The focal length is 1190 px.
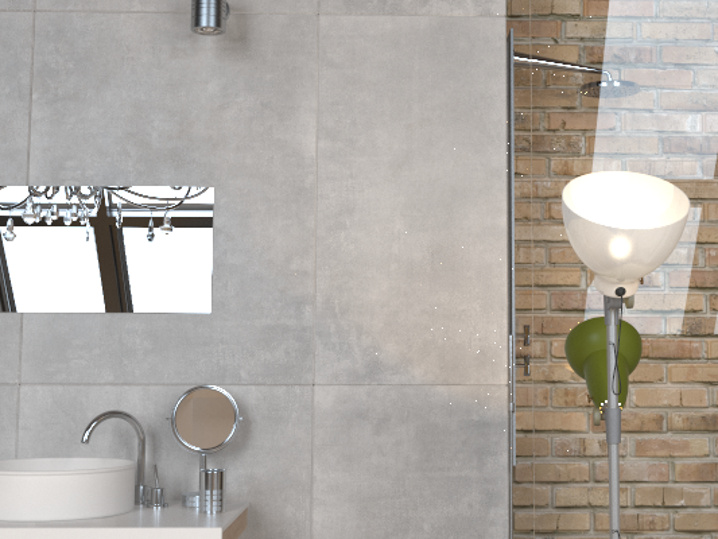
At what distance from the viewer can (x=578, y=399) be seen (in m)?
2.92

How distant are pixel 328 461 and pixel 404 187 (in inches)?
33.3

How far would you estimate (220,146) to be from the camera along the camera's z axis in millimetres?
3637

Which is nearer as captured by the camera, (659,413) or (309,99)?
(659,413)

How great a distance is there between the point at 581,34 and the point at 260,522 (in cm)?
168

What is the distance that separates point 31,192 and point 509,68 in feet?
5.02

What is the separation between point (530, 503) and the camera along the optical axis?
3.94 metres

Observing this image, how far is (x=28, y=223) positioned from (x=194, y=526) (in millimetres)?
1145

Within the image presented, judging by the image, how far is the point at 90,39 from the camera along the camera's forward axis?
12.0 feet

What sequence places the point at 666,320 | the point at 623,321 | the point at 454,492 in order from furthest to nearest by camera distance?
the point at 454,492, the point at 666,320, the point at 623,321

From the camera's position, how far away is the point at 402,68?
11.9 feet

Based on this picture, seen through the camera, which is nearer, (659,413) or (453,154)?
(659,413)

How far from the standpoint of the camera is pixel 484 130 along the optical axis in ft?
11.9

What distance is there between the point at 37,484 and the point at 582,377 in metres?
1.41

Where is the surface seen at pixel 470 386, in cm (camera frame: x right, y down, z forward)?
(33, 35, 356)

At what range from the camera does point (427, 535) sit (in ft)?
11.6

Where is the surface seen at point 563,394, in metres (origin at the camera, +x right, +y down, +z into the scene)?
(0.50, 0.31, 2.93)

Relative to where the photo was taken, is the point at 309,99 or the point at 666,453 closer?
the point at 666,453

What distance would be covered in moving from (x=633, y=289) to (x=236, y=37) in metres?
1.69

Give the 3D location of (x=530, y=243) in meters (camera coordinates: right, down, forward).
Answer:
(0.58, -0.09, 4.01)

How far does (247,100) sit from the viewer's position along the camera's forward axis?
3.64 meters

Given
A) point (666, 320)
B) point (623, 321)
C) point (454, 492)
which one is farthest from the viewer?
point (454, 492)

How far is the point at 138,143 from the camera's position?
3.64 meters
